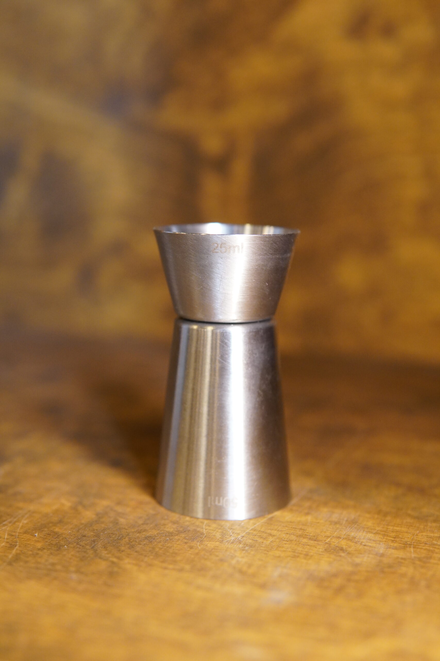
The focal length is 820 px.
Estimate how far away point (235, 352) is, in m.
0.228
